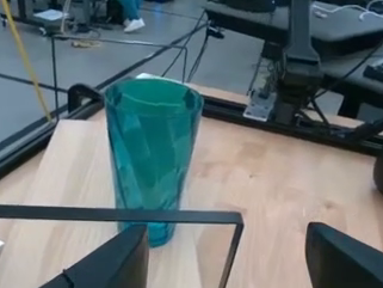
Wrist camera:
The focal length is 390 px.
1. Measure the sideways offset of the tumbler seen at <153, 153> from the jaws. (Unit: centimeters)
Left 4.6 centimetres.
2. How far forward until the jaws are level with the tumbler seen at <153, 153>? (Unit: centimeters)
22.9 centimetres.
